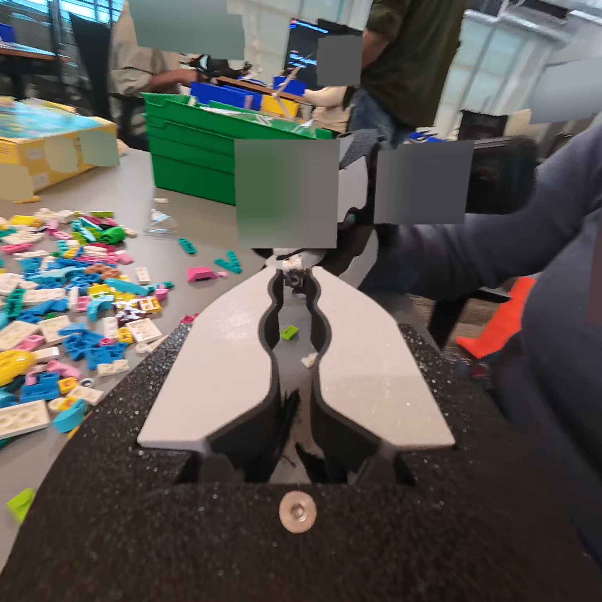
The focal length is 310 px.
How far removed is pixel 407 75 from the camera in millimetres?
1284

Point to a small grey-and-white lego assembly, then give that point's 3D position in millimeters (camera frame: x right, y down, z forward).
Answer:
[293,273], at (-3, -13, 135)

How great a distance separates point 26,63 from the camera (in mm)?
2097

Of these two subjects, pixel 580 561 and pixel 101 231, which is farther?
pixel 101 231

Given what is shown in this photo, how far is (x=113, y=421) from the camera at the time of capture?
0.067 meters

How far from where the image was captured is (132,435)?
0.210ft

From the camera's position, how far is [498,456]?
0.207ft

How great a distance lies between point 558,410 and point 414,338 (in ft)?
0.889

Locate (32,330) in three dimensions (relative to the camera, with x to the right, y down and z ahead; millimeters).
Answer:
(-178, 19, 205)

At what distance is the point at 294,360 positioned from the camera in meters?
0.248

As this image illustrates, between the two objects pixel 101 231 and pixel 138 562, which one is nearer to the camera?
pixel 138 562

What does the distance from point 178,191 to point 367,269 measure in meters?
0.419

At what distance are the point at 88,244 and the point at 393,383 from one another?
0.337 m

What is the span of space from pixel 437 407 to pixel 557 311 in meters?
0.280

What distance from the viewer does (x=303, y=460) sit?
0.182 m

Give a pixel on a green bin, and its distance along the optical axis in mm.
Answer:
[195, 146], 454 mm

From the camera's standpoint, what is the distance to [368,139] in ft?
0.616

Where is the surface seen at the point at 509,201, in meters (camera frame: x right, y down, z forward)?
(0.125, -0.061, 0.190)

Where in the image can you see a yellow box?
(1,134)

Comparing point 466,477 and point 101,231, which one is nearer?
point 466,477

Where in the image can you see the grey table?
(171, 211)
